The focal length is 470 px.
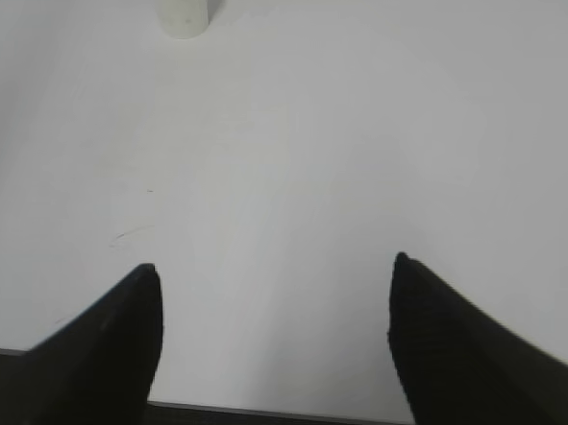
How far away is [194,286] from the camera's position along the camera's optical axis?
35.5 cm

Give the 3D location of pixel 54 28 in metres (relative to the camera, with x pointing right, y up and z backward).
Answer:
(-0.257, 0.206, -0.521)

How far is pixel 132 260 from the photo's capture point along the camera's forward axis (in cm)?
36.7

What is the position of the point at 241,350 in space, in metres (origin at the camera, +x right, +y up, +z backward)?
(-0.029, -0.095, -0.329)

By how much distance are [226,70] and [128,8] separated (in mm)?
162

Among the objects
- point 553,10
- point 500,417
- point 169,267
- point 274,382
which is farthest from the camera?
point 553,10

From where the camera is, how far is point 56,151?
426 mm

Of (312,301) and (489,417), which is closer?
(489,417)

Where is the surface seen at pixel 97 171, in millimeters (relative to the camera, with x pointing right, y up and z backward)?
(-164, 36, -413)

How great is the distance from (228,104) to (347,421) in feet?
0.970

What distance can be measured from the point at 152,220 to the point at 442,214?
236 millimetres

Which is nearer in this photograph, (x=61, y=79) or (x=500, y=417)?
(x=500, y=417)

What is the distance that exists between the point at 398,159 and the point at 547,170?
124 mm

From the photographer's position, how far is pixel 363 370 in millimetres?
320

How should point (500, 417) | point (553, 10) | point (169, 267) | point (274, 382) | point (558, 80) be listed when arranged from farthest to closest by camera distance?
point (553, 10)
point (558, 80)
point (169, 267)
point (274, 382)
point (500, 417)

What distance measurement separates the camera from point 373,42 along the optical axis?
0.498m

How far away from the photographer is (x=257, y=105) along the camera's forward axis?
453 millimetres

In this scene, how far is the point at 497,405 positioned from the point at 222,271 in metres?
0.301

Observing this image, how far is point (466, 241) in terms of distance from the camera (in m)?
0.370

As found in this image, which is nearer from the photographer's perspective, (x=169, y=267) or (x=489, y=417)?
(x=489, y=417)

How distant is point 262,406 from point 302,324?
0.194 ft

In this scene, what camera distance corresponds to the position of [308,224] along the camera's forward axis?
38.1 centimetres

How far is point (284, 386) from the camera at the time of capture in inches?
12.46
